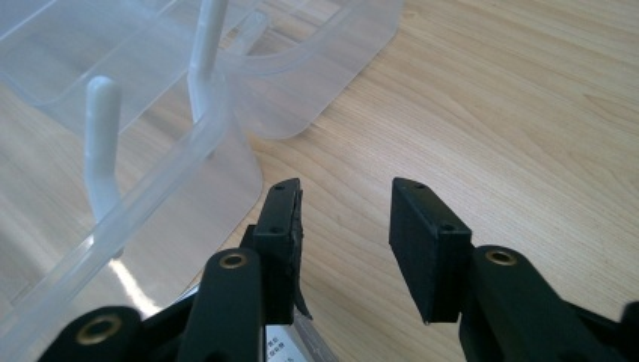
please estimate depth for the surface at (621,127)
(in cm)
23.6

I need to know which of the surface at (314,267) and the surface at (285,299) is farther from the camera.
surface at (314,267)

When you look at this photo, can you tell me which of the two, the surface at (504,284) or the surface at (458,82), is positioned farther away from the camera that took it?
surface at (458,82)

